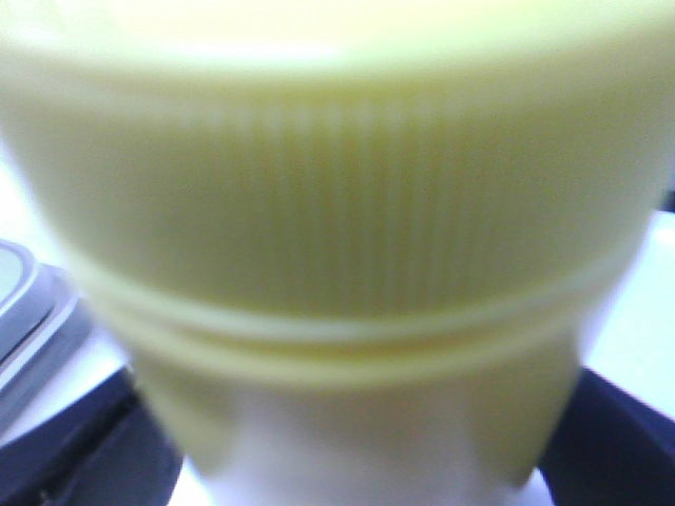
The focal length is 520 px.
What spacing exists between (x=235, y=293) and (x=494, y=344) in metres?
0.052

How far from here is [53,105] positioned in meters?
0.119

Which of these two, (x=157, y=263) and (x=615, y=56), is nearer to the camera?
(x=157, y=263)

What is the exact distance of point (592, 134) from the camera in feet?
0.519

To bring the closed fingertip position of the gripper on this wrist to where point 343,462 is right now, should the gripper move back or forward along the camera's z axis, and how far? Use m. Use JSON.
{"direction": "back", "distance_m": 0.030}

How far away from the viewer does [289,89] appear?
0.096m

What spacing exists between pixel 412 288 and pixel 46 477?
62 millimetres

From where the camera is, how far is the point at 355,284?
9.0 cm

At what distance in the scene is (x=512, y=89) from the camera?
0.107 metres

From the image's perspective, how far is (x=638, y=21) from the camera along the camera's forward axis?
0.584 feet

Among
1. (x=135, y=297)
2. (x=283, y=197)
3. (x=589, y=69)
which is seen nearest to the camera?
(x=283, y=197)

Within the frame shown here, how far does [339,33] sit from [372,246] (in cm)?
6.0

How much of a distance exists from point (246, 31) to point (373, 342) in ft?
0.266

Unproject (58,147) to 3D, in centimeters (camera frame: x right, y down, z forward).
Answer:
(-6.2, -2.1, 11.7)

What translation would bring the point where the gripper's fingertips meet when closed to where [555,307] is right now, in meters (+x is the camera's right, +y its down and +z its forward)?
(0.072, -0.009, 0.060)

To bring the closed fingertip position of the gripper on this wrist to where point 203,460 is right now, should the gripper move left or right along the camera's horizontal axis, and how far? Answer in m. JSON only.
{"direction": "left", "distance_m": 0.029}

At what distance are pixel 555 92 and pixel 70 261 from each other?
0.414 ft

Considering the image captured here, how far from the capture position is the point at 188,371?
0.097 meters

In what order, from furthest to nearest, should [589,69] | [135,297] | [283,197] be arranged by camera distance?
[589,69]
[135,297]
[283,197]

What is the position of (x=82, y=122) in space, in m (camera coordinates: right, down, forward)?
(-0.053, -0.025, 0.109)

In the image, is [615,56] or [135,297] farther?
[615,56]

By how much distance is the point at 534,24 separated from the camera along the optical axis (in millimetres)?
144

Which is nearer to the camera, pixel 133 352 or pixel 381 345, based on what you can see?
pixel 381 345

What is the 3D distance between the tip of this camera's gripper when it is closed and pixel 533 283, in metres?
0.063

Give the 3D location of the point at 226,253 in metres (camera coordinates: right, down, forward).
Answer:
(-0.019, 0.002, 0.092)

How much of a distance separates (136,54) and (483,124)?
7.6 cm

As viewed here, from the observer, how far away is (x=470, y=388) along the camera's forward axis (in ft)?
0.303
